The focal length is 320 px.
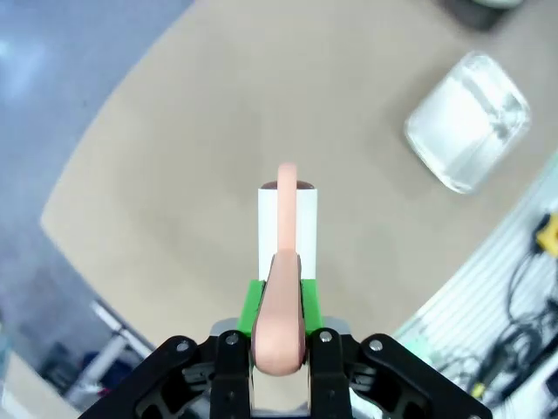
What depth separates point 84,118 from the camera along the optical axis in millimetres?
1287

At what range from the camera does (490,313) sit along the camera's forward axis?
60.8 cm

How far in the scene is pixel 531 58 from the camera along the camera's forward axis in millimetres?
370

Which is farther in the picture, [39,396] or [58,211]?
[39,396]

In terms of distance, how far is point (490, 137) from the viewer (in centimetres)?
39.5

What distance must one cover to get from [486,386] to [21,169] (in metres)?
2.231

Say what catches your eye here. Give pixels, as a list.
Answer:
- lint roller [291,227]

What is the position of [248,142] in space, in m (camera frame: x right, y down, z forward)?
(-0.040, -0.099, 0.430)

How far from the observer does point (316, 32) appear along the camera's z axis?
0.396m

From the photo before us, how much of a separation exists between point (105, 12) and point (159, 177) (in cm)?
138.7

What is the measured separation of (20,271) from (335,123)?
1.977m

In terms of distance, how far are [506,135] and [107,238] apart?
636 millimetres

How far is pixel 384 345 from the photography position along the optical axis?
4.13 inches

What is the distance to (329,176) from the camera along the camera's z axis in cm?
43.2

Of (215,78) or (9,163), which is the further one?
(9,163)

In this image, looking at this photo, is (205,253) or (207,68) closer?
(207,68)

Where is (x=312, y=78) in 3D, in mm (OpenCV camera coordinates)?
(48, -188, 409)

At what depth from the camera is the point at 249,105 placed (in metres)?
0.421
